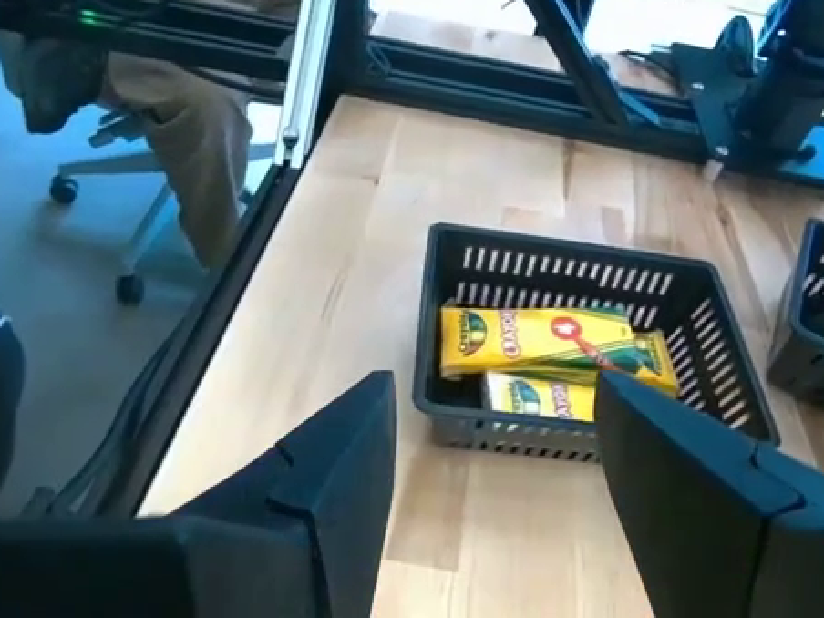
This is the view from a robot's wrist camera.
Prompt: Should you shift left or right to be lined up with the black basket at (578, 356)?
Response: Right

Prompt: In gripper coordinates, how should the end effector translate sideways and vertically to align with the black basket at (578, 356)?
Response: Right 4.9 cm; down 7.4 cm

